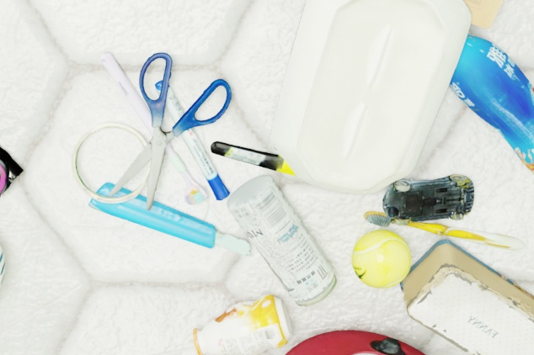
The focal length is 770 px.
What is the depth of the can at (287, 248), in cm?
84.5
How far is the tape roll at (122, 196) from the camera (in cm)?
81.9
